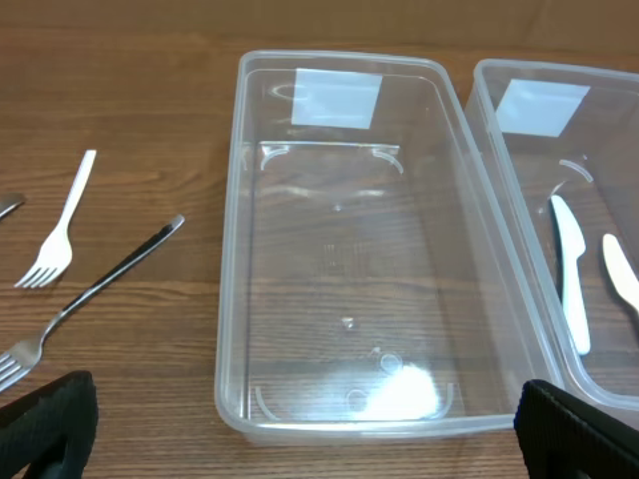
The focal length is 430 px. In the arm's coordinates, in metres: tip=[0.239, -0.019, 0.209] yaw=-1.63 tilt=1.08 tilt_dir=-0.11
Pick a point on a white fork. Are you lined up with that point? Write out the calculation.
White fork: at (55, 254)
Going straight down, the gripper lands: below the picture
Gap right in the picture ≈ -0.188 m
Gap up in the picture ≈ 0.165 m
Picture right, in the arm's axes = (cos(yaw), sin(yaw)) = (cos(-1.63), sin(-1.63)) = (-0.059, -0.998)
Picture up, in the arm's axes = (-sin(yaw), cos(yaw)) = (0.998, -0.059)
Move = gap right × picture right + gap up × picture up = -0.188 × (-0.059, -0.998) + 0.165 × (0.998, -0.059) = (0.176, 0.178) m
Goal = tip + move = (0.239, -0.019) + (0.176, 0.178) = (0.415, 0.159) m
Length of the move = √(0.176² + 0.178²) = 0.250 m
Lined up (within 0.02 m)? 0.250 ≥ 0.02, so no
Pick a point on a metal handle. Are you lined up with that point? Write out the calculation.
Metal handle: at (145, 248)
Going straight down, the gripper lands: below the picture
Gap right in the picture ≈ -0.118 m
Gap up in the picture ≈ 0.178 m
Picture right, in the arm's axes = (cos(yaw), sin(yaw)) = (cos(-1.63), sin(-1.63)) = (-0.059, -0.998)
Picture up, in the arm's axes = (-sin(yaw), cos(yaw)) = (0.998, -0.059)
Move = gap right × picture right + gap up × picture up = -0.118 × (-0.059, -0.998) + 0.178 × (0.998, -0.059) = (0.185, 0.107) m
Goal = tip + move = (0.239, -0.019) + (0.185, 0.107) = (0.424, 0.088) m
Length of the move = √(0.185² + 0.107²) = 0.214 m
Lined up (within 0.02 m)? 0.214 ≥ 0.02, so no
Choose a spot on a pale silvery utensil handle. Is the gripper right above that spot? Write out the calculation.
Pale silvery utensil handle: at (571, 290)
Going straight down, the gripper lands: below the picture
Gap right in the picture ≈ 0.248 m
Gap up in the picture ≈ 0.155 m
Picture right, in the arm's axes = (cos(yaw), sin(yaw)) = (cos(-1.63), sin(-1.63)) = (-0.059, -0.998)
Picture up, in the arm's axes = (-sin(yaw), cos(yaw)) = (0.998, -0.059)
Move = gap right × picture right + gap up × picture up = 0.248 × (-0.059, -0.998) + 0.155 × (0.998, -0.059) = (0.140, -0.257) m
Goal = tip + move = (0.239, -0.019) + (0.140, -0.257) = (0.379, -0.276) m
Length of the move = √(0.140² + (-0.257)²) = 0.293 m
Lined up (within 0.02 m)? 0.293 ≥ 0.02, so no
